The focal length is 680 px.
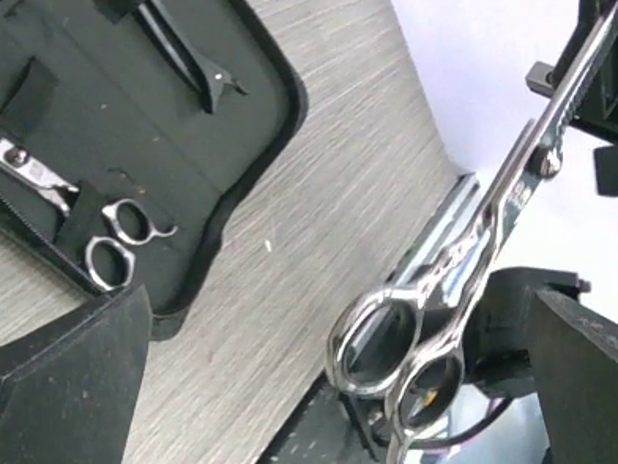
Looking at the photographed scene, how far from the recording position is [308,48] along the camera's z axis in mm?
549

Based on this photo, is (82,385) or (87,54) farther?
(87,54)

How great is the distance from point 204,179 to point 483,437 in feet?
1.420

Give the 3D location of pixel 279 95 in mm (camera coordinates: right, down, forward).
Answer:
(-17, -83, 413)

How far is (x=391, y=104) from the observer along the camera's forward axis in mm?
661

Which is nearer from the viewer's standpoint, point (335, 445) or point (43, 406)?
point (43, 406)

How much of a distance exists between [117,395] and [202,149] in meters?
0.279

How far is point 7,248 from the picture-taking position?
30.3cm

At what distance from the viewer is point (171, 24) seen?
0.355 metres

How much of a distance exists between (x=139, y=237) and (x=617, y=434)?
29.1 centimetres

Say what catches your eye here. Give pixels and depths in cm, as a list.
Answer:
- black clip (183, 54): 36.7 cm

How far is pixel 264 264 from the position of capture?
0.448 metres

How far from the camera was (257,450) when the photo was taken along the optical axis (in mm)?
409

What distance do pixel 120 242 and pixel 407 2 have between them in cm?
50.5

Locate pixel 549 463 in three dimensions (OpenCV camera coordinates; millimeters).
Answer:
(282, 270, 785)

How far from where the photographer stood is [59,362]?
0.106 metres

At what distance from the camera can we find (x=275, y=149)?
41.6 cm

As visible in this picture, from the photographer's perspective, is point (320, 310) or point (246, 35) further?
point (320, 310)
